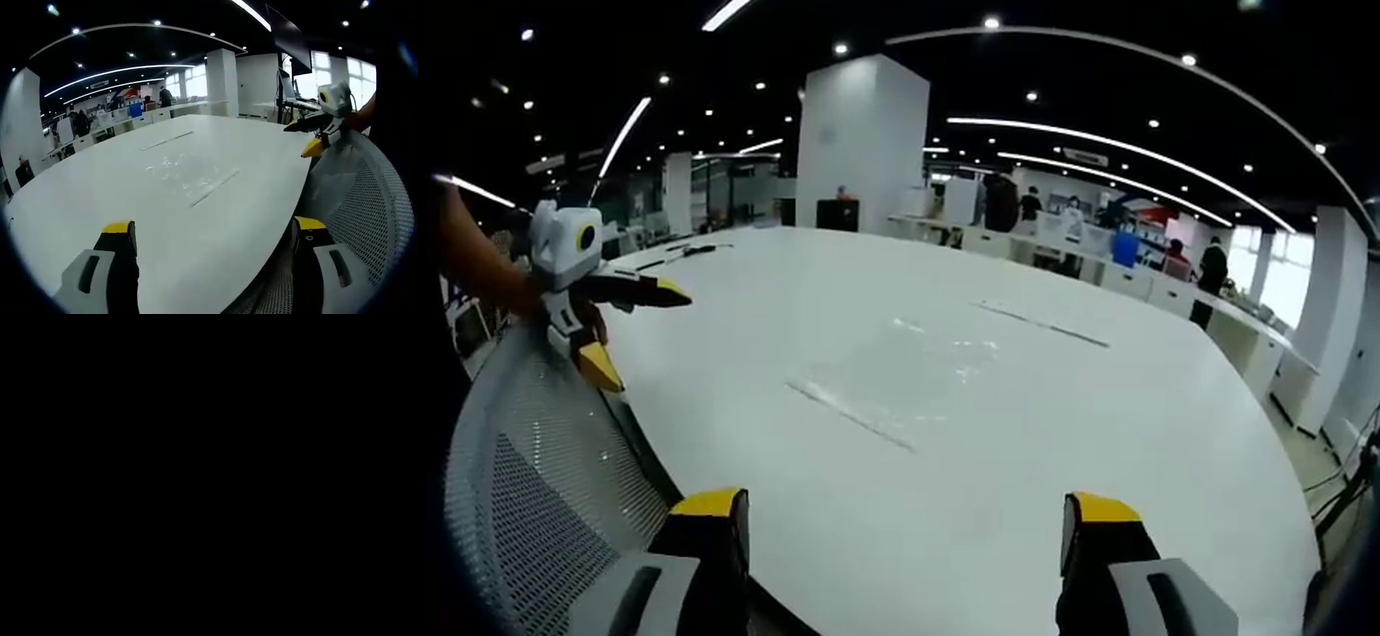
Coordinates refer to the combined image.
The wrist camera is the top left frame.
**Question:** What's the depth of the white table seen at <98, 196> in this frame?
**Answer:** 27.0 cm

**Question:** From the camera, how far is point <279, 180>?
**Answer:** 30.0 cm

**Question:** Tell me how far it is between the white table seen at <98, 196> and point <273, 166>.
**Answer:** 49.7 cm

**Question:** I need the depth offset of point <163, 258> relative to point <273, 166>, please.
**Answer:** -20.6 cm

